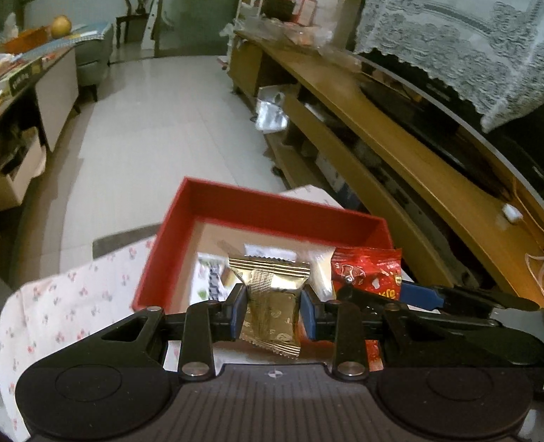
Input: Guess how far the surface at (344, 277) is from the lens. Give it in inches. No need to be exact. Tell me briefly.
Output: About 7 inches from the camera.
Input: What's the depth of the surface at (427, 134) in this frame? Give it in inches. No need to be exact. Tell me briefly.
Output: It's roughly 19 inches from the lens.
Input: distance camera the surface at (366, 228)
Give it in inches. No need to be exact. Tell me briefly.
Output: Looks like 14 inches.
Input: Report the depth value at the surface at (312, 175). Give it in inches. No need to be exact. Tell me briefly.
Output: It's 30 inches away.
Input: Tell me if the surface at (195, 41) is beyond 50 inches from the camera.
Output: yes
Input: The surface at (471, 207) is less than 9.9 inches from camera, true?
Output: no
